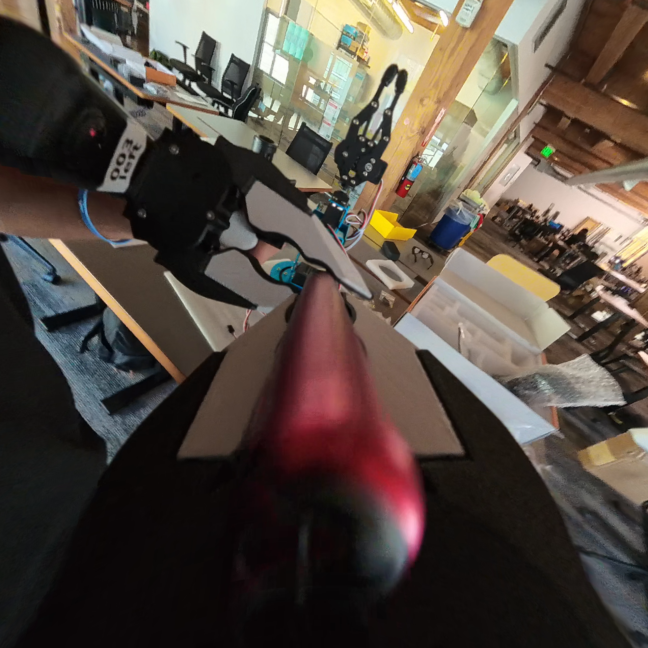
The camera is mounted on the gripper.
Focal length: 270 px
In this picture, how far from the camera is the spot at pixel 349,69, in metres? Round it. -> 3.9 m from the camera.
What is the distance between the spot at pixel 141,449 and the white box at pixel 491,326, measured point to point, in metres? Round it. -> roughly 0.8 m
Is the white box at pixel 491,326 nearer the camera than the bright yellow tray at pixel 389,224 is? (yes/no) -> yes
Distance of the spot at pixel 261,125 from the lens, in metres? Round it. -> The camera is 4.9 m from the spot at pixel 261,125.
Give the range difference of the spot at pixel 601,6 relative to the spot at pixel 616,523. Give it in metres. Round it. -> The gap is 1.5 m.
